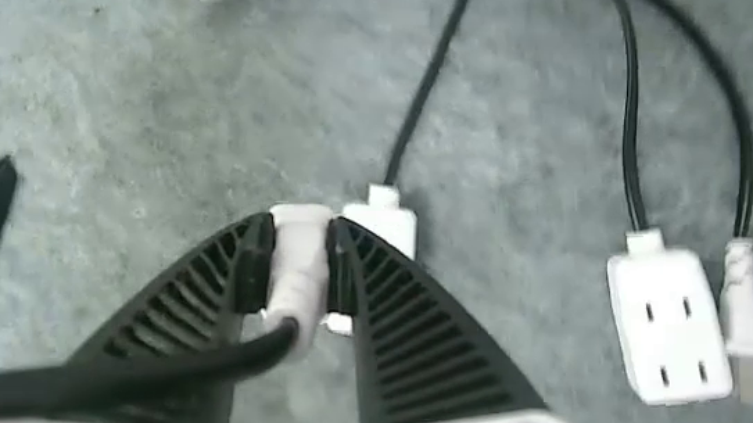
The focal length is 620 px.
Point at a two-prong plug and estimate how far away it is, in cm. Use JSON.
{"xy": [298, 282], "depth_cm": 10.9}
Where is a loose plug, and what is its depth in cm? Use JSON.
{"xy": [742, 289], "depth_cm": 21.2}
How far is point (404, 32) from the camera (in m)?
0.256
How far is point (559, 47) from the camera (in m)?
0.242
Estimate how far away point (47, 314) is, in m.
0.284
